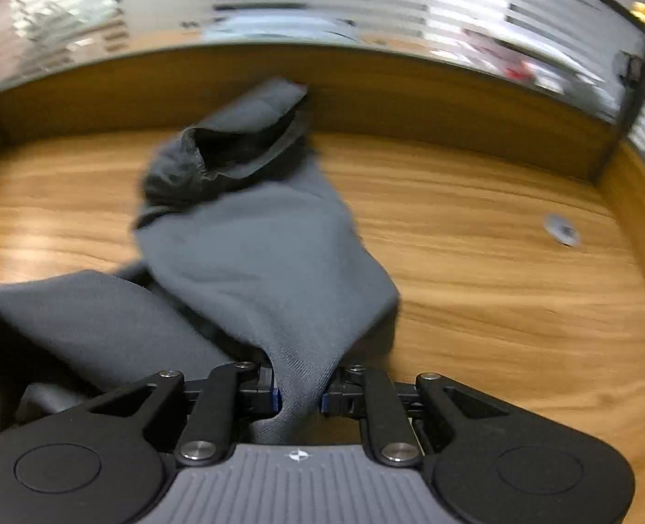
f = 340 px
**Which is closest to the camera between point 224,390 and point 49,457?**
point 49,457

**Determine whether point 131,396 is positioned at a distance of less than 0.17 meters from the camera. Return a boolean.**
True

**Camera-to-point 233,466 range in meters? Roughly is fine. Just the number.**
0.05

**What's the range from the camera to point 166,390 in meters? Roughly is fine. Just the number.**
0.08

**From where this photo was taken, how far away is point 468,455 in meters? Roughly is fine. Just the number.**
0.05

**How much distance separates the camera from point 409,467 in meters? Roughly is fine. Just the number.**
0.05

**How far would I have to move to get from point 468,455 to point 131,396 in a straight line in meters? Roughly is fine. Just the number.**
0.08

